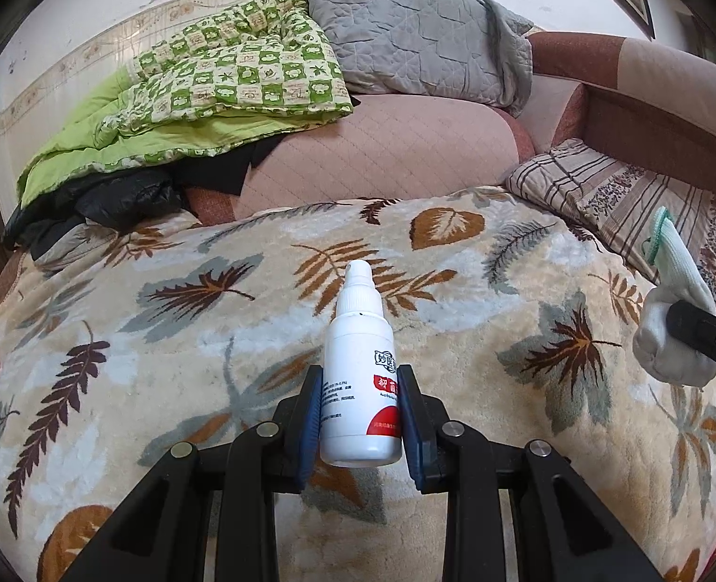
**Question:** Relative to the camera, is pixel [339, 398] nearer than pixel [506, 480]? Write 1 for yes and 0 for no.
**Answer:** 0

**Question:** Relative to the camera, is pixel [457, 174] nearer than pixel [324, 92]? Write 1 for yes and 0 for no.
**Answer:** 0

**Question:** Relative to the camera, is pixel [598, 200] nearer than pixel [157, 425]? Write 1 for yes and 0 for no.
**Answer:** 0

**Question:** What is the depth value of pixel [139, 181]? (Unit: cm) No need to be exact.
**Answer:** 34 cm.

